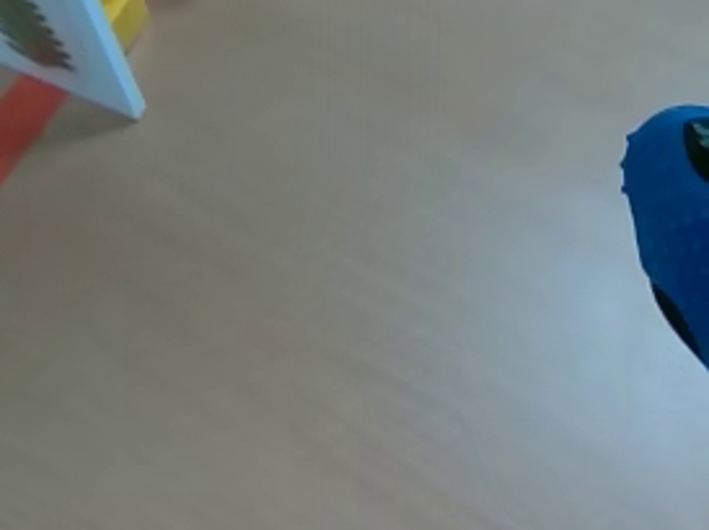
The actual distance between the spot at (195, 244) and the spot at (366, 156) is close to 6.1 centimeters.
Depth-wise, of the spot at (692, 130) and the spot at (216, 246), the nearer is the spot at (692, 130).
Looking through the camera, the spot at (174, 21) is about 34.8 centimeters away.
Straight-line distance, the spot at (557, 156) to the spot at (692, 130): 22.2 centimeters.
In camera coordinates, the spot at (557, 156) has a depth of 32.2 centimeters.
